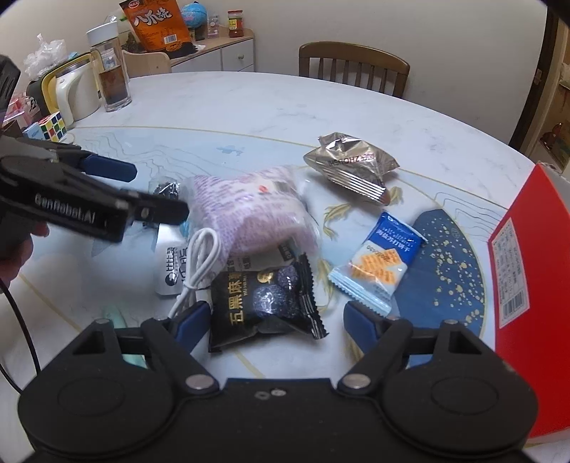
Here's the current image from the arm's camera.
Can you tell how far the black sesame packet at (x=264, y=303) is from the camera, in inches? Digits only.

5.5

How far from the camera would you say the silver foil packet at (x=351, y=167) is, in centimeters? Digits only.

22.7

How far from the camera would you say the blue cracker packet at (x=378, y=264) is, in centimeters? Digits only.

18.4

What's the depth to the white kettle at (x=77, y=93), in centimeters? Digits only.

37.2

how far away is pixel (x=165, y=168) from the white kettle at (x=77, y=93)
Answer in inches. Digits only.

15.4

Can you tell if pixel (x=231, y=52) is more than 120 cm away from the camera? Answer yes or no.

no

